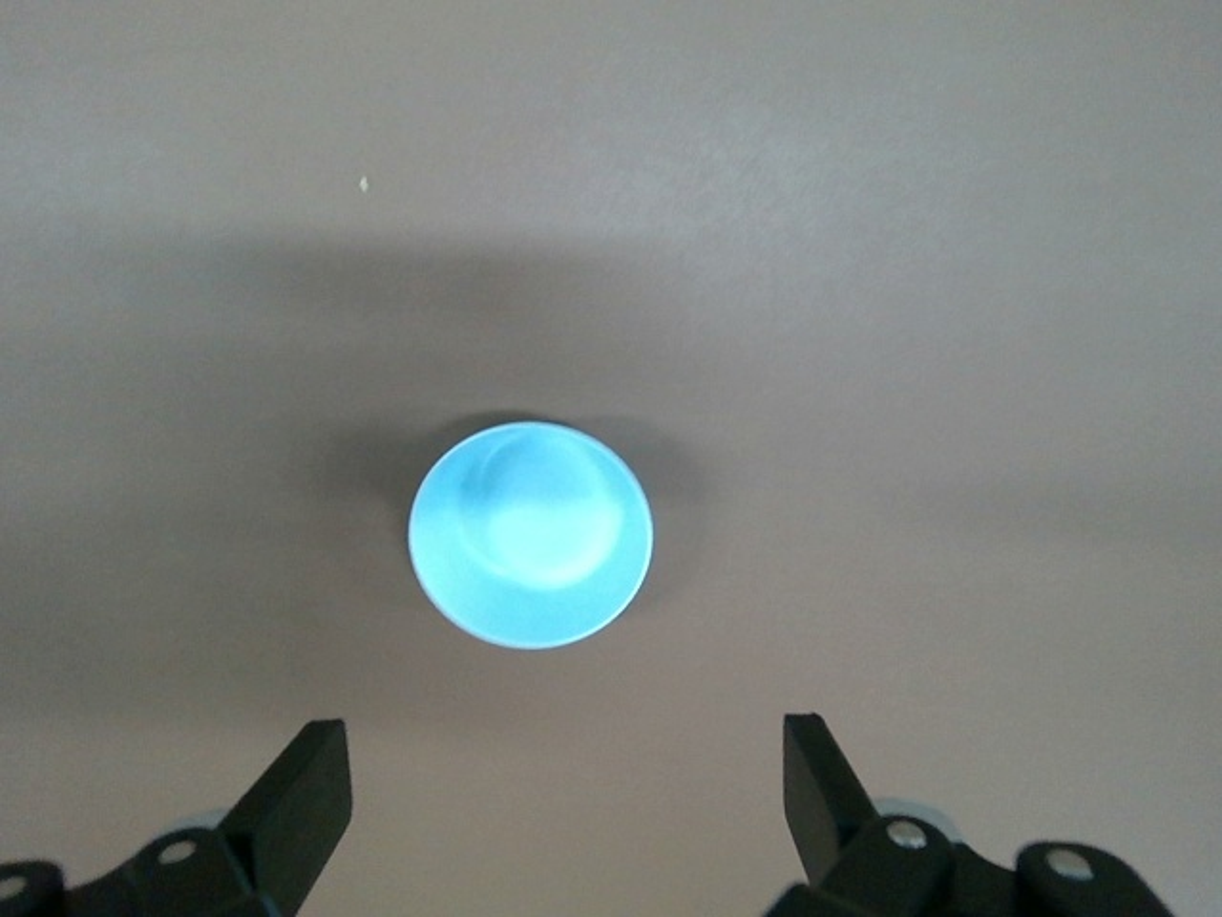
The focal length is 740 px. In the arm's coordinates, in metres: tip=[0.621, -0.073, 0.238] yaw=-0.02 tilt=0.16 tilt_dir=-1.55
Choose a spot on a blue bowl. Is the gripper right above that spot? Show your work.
Blue bowl: pixel (527, 524)
Spot straight below the gripper: (586, 458)
Error right in the picture ≈ -0.033 m
Error up in the picture ≈ -0.040 m
Picture right, in the arm's axes = (cos(yaw), sin(yaw)) = (cos(-0.02), sin(-0.02)) = (1.000, -0.020)
Picture up, in the arm's axes = (-sin(yaw), cos(yaw)) = (0.020, 1.000)
Move = error right × picture right + error up × picture up = -0.033 × (1.000, -0.020) + (-0.040) × (0.020, 1.000) = (-0.034, -0.039) m
Goal = tip + move = (0.621, -0.073) + (-0.034, -0.039) = (0.587, -0.112) m
Length of the move = √((-0.034)² + (-0.039)²) = 0.052 m
Lined up (within 0.02 m)? 0.052 ≥ 0.02, so no
